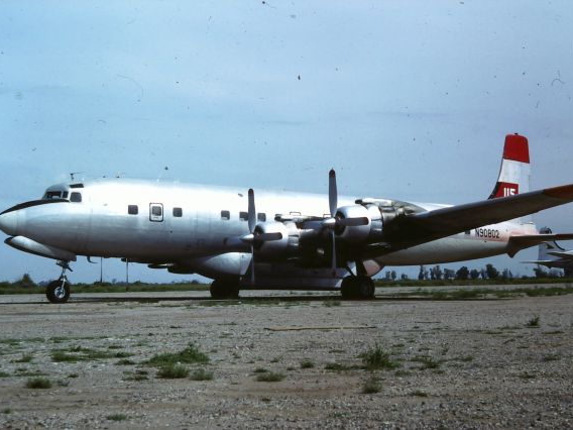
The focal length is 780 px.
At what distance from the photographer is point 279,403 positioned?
21.1 ft

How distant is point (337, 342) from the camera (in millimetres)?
11219

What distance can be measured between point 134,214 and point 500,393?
18.8 m

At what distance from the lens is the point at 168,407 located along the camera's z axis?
6.23m

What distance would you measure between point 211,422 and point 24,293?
121ft

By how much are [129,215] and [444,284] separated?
37310 mm

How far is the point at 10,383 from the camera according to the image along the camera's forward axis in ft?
24.7

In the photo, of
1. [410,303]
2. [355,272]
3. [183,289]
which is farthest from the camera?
[183,289]

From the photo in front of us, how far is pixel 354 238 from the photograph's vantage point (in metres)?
24.5

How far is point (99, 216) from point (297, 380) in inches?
673

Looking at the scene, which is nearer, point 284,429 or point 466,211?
point 284,429

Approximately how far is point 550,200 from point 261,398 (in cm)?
1841

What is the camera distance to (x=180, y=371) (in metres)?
7.95

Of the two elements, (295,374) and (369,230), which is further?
(369,230)

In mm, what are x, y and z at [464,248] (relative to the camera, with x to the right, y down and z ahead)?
(7141, 1356, 31094)

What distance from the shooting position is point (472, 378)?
7672mm

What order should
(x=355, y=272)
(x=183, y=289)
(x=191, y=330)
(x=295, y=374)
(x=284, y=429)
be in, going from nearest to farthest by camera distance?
(x=284, y=429)
(x=295, y=374)
(x=191, y=330)
(x=355, y=272)
(x=183, y=289)

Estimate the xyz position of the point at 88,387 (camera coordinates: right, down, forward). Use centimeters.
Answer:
(-187, 163, 732)

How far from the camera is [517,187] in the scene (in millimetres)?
33375

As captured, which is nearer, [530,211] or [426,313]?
[426,313]

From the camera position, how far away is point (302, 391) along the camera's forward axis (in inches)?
277

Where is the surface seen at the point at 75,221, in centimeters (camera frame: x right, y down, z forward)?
(-636, 20, 2334)

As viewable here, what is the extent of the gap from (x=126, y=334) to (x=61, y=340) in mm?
1297
